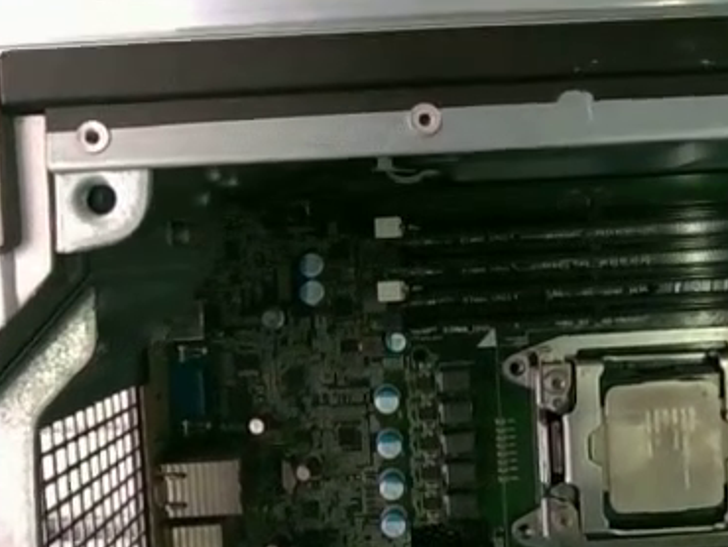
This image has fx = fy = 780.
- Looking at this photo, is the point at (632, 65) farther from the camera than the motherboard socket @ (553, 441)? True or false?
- false
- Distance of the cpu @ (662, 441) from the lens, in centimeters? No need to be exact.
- 25 cm
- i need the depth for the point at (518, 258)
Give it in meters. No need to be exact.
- 0.26 m
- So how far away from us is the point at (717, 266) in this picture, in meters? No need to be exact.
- 0.26 m
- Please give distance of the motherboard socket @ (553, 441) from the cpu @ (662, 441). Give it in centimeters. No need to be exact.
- 4 cm
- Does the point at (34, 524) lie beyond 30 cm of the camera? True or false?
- false
